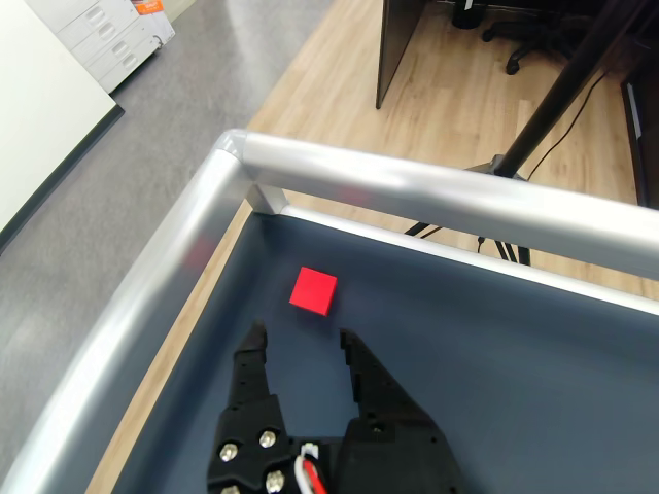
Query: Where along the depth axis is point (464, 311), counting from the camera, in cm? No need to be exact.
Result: 16 centimeters.
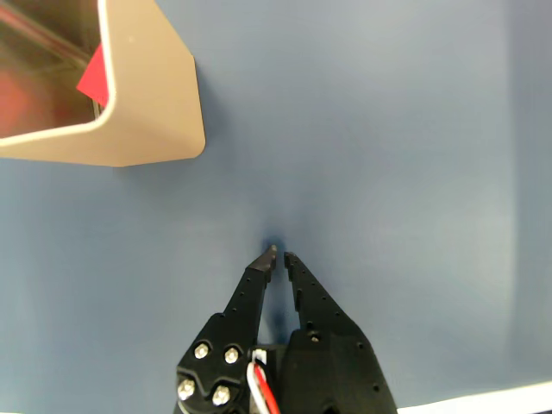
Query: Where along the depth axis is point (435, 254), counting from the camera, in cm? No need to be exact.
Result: 15 centimeters.
